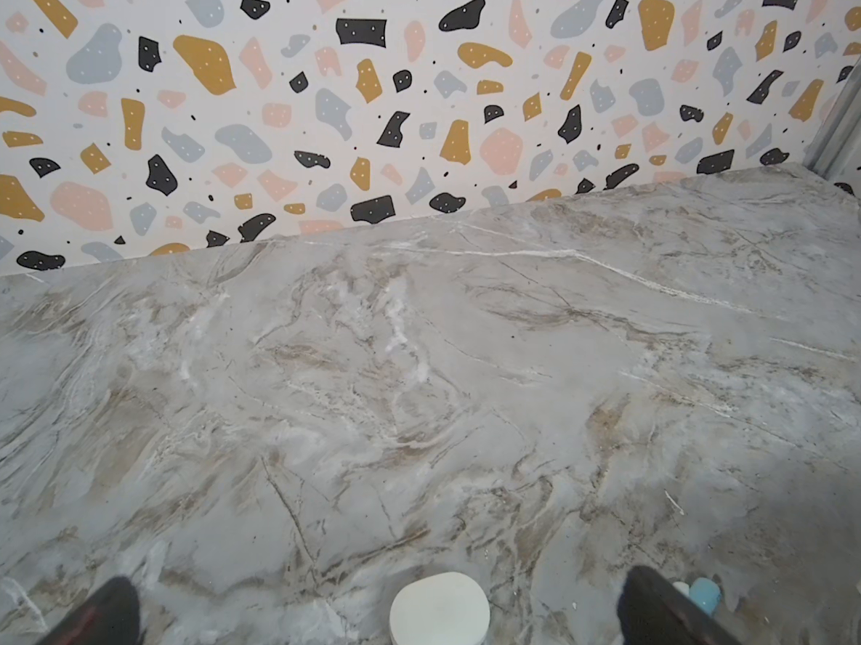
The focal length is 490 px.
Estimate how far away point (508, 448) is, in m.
0.385
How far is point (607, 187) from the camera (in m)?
0.690
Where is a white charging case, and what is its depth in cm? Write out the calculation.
Location: (439, 619)
Opposite edges: (391, 635), (489, 603)
Size in the image = sqrt((489 - 391)^2 + (635 - 603)^2) = 103 px
Physical size ≈ 5.9 cm
Distance = focal length * physical size / size in the image = 490 * 5.9 / 103 = 28.1 cm
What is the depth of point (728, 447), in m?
0.383
